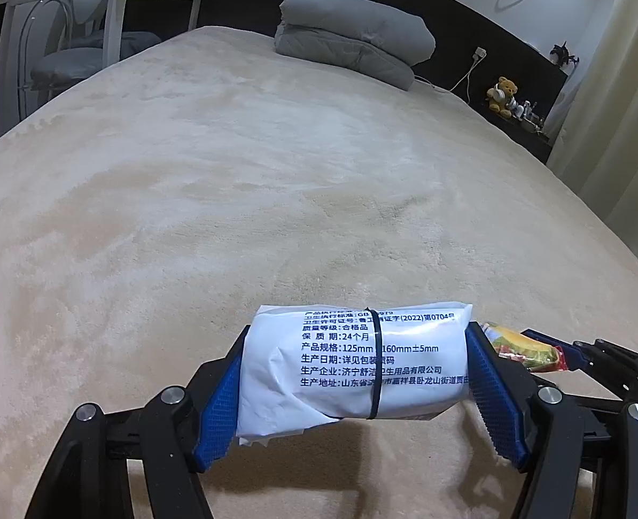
### Pixel 200,132 is how far from the camera (meters)? No need to be exact. Format: JSON
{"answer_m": 0.38}

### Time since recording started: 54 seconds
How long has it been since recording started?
It has been 54 seconds since recording started.

### Estimate the camera's range to the plush beige bed cover near 254,189. Report lengths in meters. No need to be exact. Format: JSON
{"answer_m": 0.31}

### Pixel 213,333 and the plush beige bed cover near 254,189: distance (meters)? No need to be exact. Format: JSON
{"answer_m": 0.17}

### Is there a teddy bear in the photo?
Yes, there is.

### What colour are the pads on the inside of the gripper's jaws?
The pads are blue.

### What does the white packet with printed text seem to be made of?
Thin plastic

### Please compare pixel 599,309 and pixel 142,275 and say which is nearer to the camera. Format: JSON
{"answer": "pixel 142,275"}

